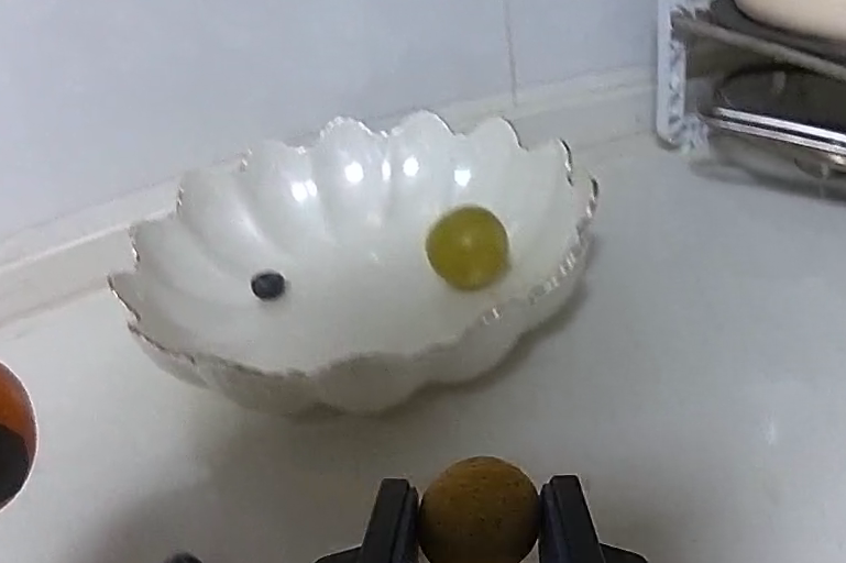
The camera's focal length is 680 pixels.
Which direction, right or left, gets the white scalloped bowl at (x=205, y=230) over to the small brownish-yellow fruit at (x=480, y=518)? right
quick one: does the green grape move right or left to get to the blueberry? left
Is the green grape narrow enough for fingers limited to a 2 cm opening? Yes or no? no
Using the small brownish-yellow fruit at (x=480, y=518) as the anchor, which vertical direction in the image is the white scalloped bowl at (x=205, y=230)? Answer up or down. up
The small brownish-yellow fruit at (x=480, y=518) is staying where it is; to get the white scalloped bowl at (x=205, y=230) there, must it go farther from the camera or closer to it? closer
